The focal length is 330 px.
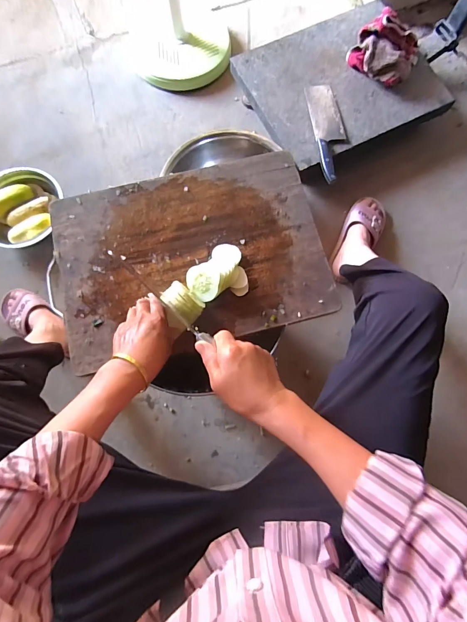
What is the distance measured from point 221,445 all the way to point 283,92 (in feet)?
3.20

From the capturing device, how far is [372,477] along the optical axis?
0.30 metres

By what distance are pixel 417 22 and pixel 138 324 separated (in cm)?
133.2

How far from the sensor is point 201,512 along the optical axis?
44.5 centimetres

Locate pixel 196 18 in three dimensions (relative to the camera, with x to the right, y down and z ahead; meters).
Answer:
(-0.124, -0.998, 1.122)

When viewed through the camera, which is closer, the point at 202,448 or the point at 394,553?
the point at 394,553

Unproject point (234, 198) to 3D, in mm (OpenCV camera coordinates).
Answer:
(2, -203, 594)

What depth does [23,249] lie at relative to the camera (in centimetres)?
89.6

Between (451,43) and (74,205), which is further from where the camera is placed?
(451,43)

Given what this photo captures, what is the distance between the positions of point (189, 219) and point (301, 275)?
0.22m

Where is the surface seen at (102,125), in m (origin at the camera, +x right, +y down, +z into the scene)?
(-0.399, -0.569, 1.014)

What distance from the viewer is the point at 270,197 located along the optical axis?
23.45 inches

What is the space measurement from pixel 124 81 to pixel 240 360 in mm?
1093

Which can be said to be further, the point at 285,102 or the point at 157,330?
the point at 285,102

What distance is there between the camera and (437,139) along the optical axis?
1006mm

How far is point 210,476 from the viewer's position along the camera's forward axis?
0.81 metres

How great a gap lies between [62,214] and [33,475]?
44.5 centimetres

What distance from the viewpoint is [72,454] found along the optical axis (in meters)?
0.32

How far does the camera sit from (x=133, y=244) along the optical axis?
57.3 centimetres

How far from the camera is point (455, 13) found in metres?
1.00

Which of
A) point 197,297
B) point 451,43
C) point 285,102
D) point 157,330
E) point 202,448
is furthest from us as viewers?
point 451,43

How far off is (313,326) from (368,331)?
416mm

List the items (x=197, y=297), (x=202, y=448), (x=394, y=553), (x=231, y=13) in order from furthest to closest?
(x=231, y=13) > (x=202, y=448) > (x=197, y=297) > (x=394, y=553)
